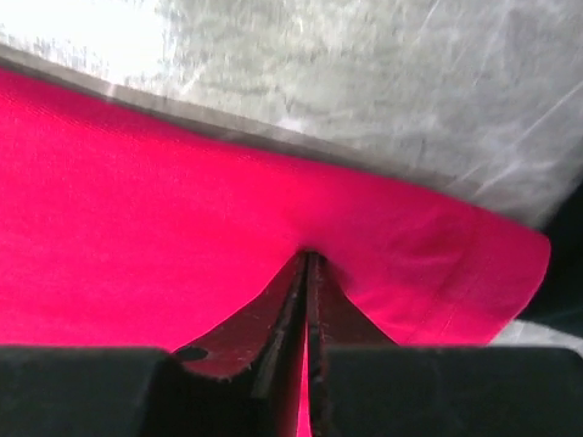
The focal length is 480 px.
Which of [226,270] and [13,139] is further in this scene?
[226,270]

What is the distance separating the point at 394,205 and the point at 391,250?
0.02 meters

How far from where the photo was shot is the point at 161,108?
12.0cm

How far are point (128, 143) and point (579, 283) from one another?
0.414ft

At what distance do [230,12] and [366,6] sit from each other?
1.17 inches

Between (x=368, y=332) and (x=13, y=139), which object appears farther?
(x=13, y=139)

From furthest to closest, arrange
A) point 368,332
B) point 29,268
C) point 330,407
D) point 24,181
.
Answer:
1. point 29,268
2. point 24,181
3. point 368,332
4. point 330,407

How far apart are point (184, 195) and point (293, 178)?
0.03 metres

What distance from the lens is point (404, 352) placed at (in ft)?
0.11

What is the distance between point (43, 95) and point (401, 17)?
0.09 m

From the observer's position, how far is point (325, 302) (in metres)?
0.10

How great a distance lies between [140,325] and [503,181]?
5.10 inches

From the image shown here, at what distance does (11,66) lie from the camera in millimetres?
116

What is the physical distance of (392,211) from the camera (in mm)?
131

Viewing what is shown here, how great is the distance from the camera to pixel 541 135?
4.65 inches

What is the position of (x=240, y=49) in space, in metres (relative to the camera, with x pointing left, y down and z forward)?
(0.012, -0.039, 0.109)

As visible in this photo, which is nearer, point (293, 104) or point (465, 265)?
point (293, 104)

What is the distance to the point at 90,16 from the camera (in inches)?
4.21

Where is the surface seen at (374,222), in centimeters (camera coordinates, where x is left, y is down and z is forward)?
(-2.3, 0.1, 13.4)

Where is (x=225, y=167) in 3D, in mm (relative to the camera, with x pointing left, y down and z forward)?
(17, -13, 124)

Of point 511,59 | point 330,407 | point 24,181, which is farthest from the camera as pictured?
point 24,181

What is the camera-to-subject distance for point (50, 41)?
0.365 ft

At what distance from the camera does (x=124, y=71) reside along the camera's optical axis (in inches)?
4.52
